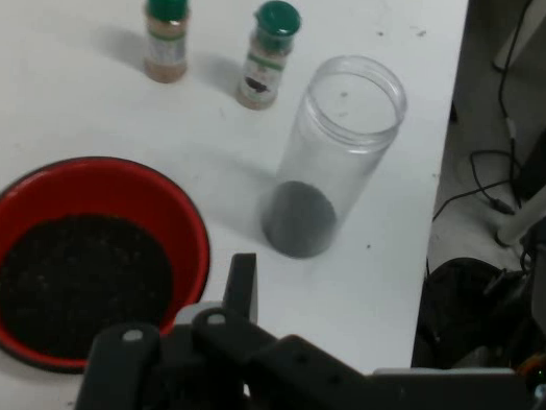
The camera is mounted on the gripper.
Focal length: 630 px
> what depth is the bottles at pixel (166,25) at
That's 517 mm.
> Of the bowl at pixel (188,224) and pixel (211,327), which one is farther from the camera?
The bowl at pixel (188,224), by depth.
> Measure the straight-line distance from the bottles at pixel (166,25) to the bowl at pixel (188,224).
It comes to 174 mm.
> If you stretched a string from pixel (425,344) straight to pixel (302,160), how long would it be?
658 mm or so.
> Give the 3D distance separating pixel (211,327) and pixel (146,181).
Roughly 340 mm in a straight line.
> How far from the camera would you say pixel (144,130) is?
The camera is 550 mm from pixel (144,130).
> distance from pixel (245,178) to pixel (40,107)?
They're about 183 mm apart.
